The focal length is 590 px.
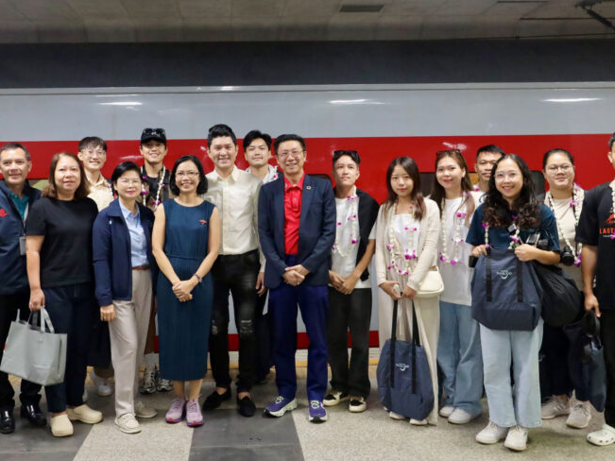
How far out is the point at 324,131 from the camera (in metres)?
5.46

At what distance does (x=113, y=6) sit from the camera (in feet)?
21.5

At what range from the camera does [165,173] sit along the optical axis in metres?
4.56

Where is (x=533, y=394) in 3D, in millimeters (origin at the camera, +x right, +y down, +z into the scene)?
(1372, 1003, 3800)

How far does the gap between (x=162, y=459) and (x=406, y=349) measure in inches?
69.3

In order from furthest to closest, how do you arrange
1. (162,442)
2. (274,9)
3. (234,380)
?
(274,9), (234,380), (162,442)

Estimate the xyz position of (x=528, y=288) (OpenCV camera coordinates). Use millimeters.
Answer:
(1312, 346, 3698)

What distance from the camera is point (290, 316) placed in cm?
422

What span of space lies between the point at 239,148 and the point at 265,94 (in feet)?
1.84

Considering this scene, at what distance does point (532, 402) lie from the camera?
12.5 ft

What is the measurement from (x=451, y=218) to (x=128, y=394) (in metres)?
2.58

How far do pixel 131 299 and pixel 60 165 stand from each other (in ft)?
3.30

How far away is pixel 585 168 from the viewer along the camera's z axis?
229 inches

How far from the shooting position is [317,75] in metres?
5.50

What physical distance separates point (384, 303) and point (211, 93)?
98.5 inches

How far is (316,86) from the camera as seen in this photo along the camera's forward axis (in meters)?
5.44

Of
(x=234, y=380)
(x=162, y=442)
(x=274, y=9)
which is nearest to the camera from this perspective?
(x=162, y=442)

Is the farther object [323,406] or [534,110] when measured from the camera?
[534,110]

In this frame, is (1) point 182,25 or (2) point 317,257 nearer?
(2) point 317,257

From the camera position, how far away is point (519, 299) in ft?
12.1

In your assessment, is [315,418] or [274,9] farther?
[274,9]

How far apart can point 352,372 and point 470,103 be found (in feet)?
9.15

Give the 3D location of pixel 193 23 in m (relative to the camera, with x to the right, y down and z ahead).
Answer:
(-1.43, -2.60, 7.25)
